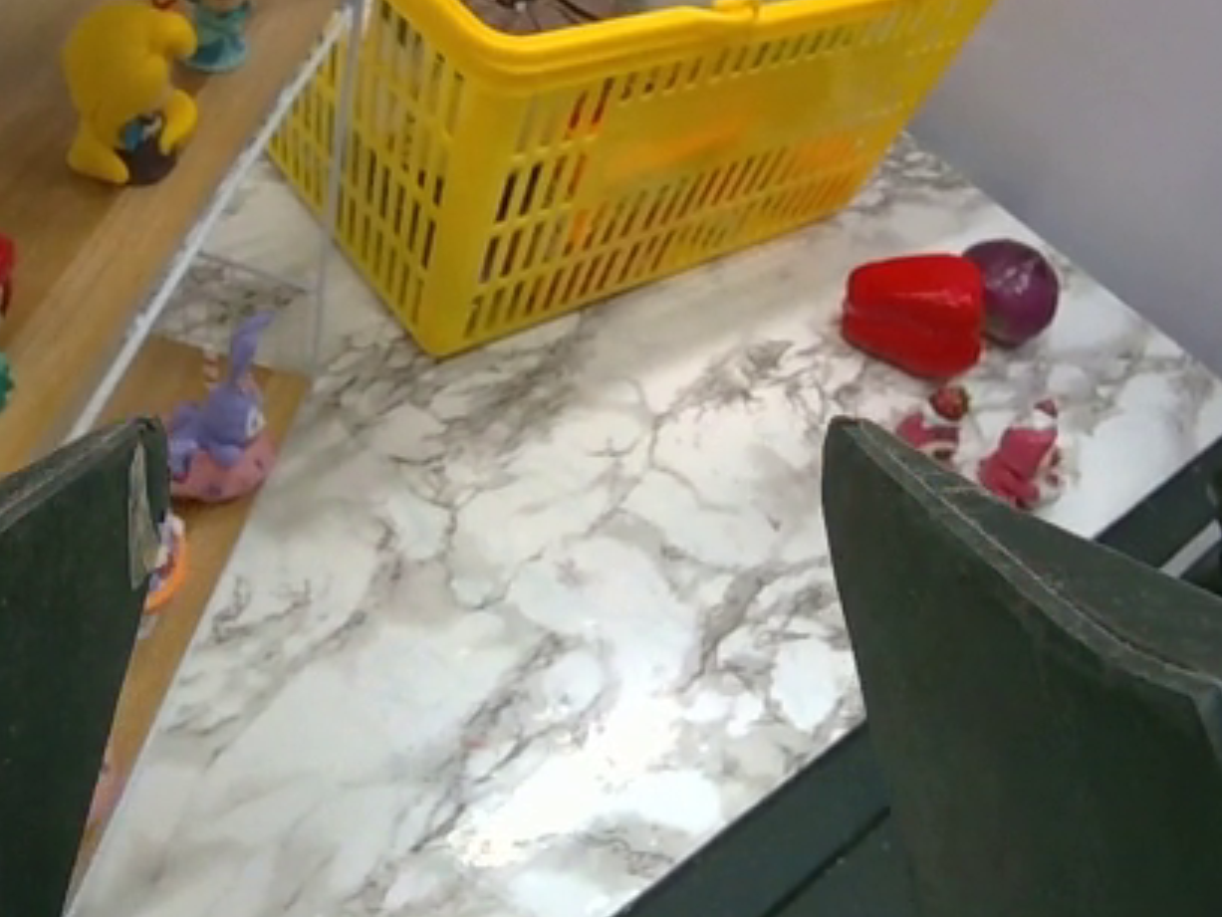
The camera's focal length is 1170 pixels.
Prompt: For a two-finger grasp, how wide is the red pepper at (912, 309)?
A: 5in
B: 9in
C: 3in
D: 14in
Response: C

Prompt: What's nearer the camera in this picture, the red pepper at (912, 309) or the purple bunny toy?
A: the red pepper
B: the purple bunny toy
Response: B

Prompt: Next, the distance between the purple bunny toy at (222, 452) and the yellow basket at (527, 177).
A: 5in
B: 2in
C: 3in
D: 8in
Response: D

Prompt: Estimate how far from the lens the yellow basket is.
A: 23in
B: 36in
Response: A

